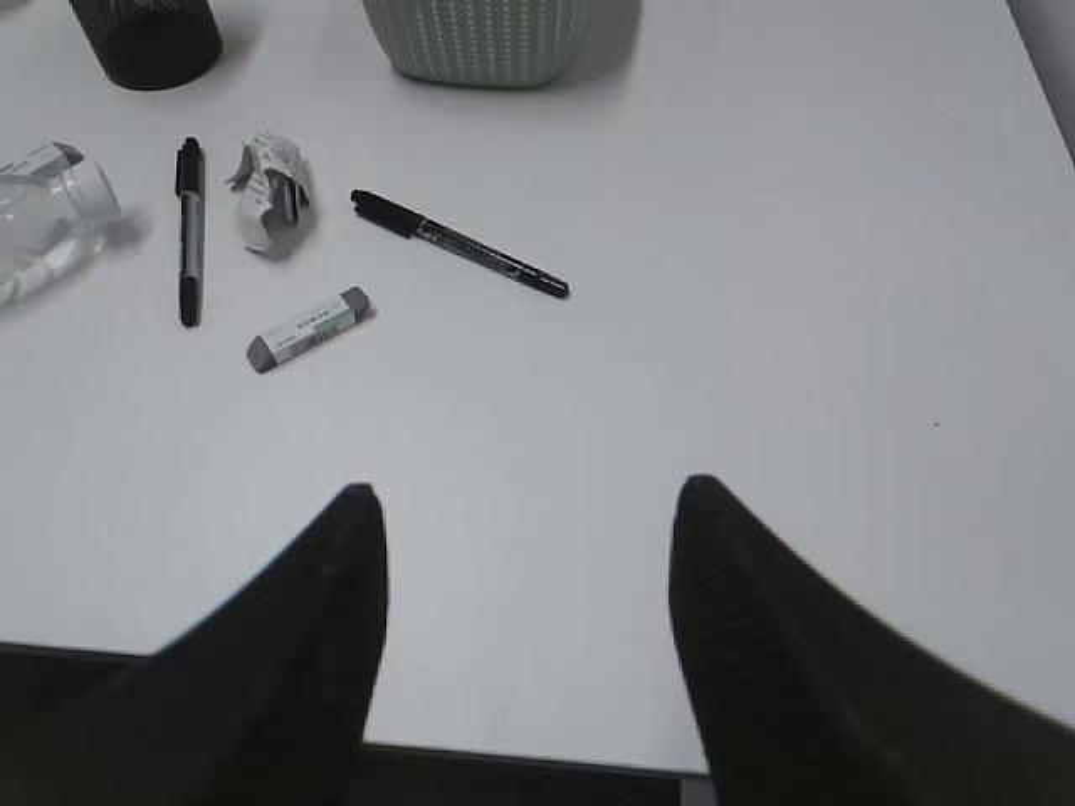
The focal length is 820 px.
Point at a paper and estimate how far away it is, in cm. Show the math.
Pixel: (271, 160)
Edges: (258, 135), (280, 226)
Size in the image = √((280 − 258)² + (226 − 135)²) = 94 px
True size ≈ 5.0 cm
Distance from the camera = focal length × true size ÷ size in the image = 820 × 5.0 ÷ 94 = 43.6 cm
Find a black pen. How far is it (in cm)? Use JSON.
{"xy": [405, 222], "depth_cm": 45.3}
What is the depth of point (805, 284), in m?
0.43
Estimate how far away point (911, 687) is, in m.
0.07
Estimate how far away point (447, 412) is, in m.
0.39
